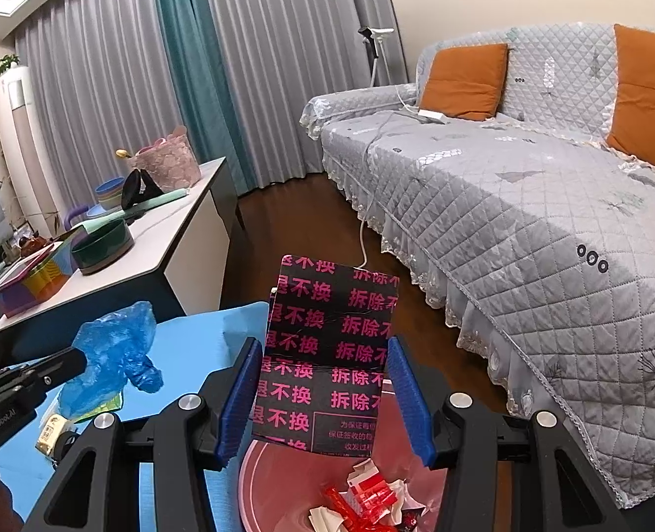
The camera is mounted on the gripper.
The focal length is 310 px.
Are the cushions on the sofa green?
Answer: No, they're orange.
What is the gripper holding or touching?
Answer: It is holding a flat black piece of packaging with pink lettering.
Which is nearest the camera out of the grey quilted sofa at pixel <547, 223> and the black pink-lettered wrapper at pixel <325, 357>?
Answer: the black pink-lettered wrapper
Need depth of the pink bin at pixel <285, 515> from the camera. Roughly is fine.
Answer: approx. 31 cm
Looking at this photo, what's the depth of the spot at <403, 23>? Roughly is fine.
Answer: approx. 167 cm
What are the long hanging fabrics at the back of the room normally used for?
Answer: Covering windows and blocking light
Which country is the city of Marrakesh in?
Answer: Marrakesh is in Morocco.
